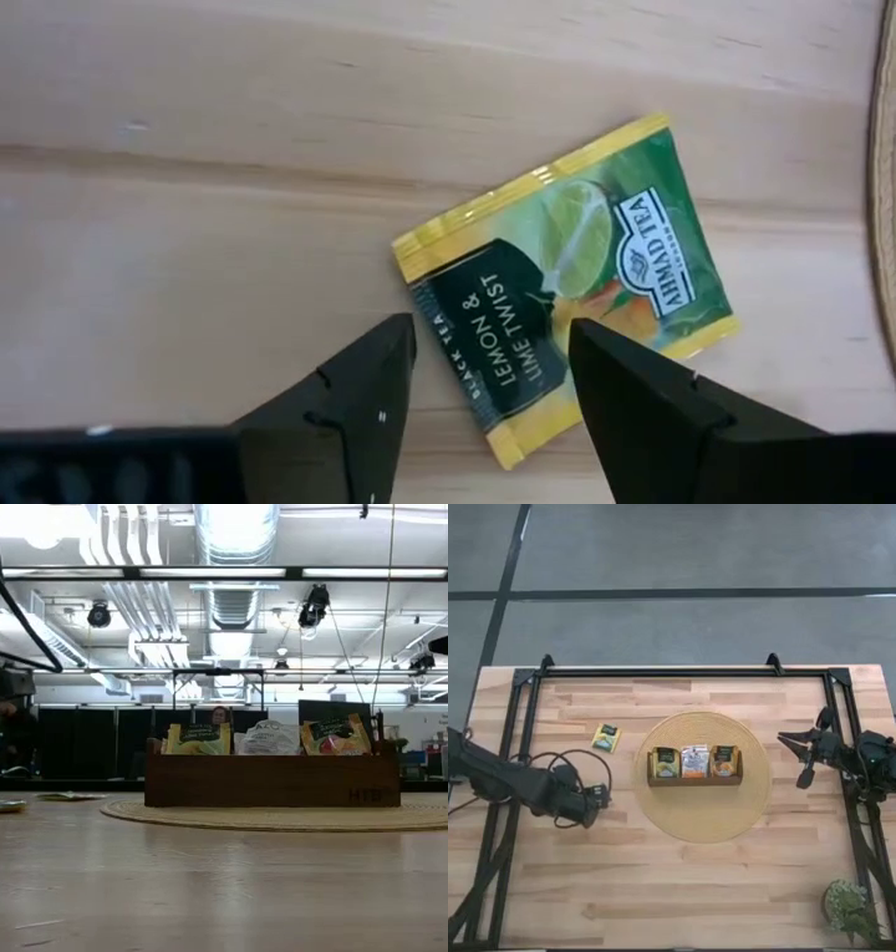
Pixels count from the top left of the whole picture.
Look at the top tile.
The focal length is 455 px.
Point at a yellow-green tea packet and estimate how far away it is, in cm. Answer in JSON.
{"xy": [560, 287], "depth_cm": 11.6}
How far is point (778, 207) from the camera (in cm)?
13.4
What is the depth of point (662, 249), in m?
0.120
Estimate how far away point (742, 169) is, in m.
0.129
